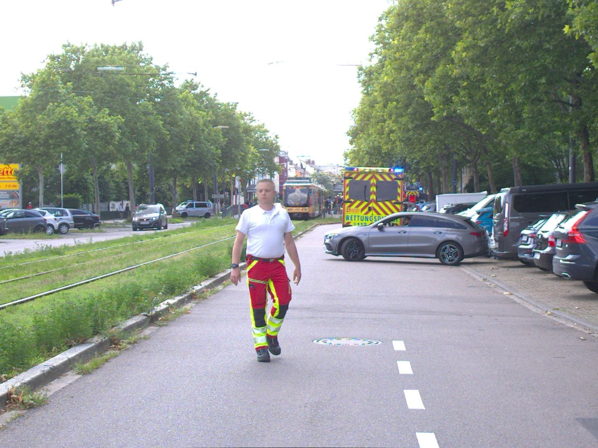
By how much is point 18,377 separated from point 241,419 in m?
2.20

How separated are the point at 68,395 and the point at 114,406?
1.89ft

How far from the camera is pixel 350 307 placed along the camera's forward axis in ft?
63.1

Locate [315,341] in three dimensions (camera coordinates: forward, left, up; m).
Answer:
(14.31, -0.18, -1.30)

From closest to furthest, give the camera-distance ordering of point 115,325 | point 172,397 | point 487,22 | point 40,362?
point 172,397, point 40,362, point 115,325, point 487,22

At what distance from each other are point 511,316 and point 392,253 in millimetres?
17083

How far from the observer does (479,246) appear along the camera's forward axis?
34.9 meters

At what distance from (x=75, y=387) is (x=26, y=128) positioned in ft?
212

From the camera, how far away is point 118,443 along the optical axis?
8.11 m

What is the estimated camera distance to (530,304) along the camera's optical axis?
67.7 feet

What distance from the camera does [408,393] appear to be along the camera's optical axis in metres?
10.4

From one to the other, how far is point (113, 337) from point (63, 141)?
6184 centimetres

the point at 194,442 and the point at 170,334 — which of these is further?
the point at 170,334

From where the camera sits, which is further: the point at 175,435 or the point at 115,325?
the point at 115,325

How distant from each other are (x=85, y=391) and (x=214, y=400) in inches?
41.9

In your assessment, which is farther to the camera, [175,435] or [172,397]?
[172,397]

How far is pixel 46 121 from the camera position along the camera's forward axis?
75.0 meters

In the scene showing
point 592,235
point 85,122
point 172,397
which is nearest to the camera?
point 172,397

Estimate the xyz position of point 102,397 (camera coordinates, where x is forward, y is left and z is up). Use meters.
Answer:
(9.88, 1.52, -1.34)

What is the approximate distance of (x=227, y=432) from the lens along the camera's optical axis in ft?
27.9

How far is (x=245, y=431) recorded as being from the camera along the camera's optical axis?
28.2 ft

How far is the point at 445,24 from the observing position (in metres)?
37.5

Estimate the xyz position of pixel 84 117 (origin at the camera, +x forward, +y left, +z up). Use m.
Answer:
(73.30, 12.30, 6.05)
